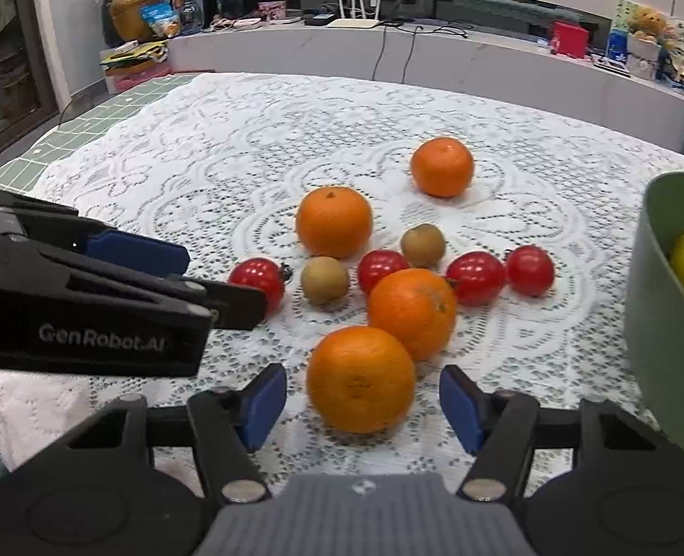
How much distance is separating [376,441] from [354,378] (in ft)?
0.159

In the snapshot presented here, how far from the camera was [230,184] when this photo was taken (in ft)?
1.091

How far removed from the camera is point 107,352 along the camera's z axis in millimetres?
84

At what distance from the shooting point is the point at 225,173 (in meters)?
0.348

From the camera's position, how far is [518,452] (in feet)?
0.217

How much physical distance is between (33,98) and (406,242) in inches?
113.14

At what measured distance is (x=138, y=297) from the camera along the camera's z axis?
95mm

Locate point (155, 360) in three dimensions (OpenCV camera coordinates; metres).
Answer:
(-0.047, 0.021, 0.094)

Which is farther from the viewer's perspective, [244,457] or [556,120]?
[556,120]

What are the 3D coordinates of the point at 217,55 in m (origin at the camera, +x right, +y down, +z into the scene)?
(-0.611, -1.064, 1.708)

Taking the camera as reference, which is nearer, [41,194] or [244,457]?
[244,457]

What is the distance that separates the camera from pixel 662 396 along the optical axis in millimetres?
134

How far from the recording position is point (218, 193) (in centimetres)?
32.2

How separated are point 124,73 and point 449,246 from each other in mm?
2227

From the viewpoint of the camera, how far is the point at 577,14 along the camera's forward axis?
47.85 inches

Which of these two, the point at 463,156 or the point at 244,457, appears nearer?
the point at 244,457

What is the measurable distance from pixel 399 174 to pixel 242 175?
5.28 inches

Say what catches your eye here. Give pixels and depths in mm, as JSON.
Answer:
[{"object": "deep green plastic bowl", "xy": [666, 345], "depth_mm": 126}]
